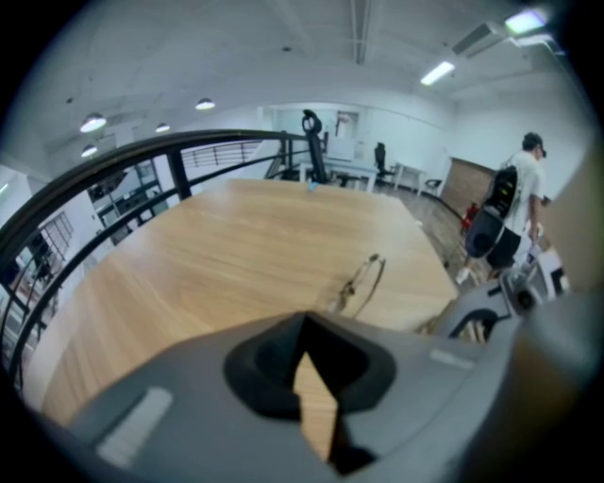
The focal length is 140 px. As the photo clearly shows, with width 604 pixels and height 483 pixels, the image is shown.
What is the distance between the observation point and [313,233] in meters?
0.286

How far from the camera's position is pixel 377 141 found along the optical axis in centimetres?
330.1

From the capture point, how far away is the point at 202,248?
23.6 cm

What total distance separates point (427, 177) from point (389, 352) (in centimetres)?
498.5

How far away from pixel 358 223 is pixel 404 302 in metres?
0.206

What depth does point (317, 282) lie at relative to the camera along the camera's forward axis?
7.64 inches

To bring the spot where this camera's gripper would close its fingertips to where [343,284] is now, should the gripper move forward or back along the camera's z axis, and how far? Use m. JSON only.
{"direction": "forward", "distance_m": 0.082}

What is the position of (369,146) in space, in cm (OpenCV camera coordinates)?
(192.7, -278.6, 348.3)

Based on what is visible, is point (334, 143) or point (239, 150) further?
point (239, 150)

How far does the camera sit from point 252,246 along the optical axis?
24.6 centimetres

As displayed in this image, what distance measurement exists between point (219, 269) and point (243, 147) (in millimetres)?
5207

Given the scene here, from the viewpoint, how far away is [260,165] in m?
3.267

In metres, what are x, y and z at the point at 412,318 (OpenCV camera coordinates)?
(0.144, 0.101, 0.146)

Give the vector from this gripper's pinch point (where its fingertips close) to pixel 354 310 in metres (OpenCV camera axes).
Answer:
(0.055, 0.032, 0.051)

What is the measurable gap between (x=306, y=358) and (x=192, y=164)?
271.23 inches

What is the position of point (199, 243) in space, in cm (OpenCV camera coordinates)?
(-20.5, 0.4, 24.6)

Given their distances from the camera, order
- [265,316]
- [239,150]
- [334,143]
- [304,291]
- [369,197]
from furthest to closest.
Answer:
[239,150], [334,143], [369,197], [304,291], [265,316]

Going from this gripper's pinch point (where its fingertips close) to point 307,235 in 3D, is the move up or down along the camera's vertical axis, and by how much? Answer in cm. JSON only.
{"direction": "up", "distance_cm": 6.6}

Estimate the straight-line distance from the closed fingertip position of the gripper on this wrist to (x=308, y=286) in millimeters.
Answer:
79

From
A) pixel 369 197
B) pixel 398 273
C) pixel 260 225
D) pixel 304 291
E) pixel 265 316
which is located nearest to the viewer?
pixel 265 316

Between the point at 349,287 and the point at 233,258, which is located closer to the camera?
the point at 349,287

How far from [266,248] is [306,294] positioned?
0.363ft

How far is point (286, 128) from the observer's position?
4.081 m

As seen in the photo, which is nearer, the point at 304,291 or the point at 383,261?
the point at 304,291

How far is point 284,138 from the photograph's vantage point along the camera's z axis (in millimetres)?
1252

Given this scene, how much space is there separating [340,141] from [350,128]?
10.957 ft

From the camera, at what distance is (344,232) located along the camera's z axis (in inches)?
11.47
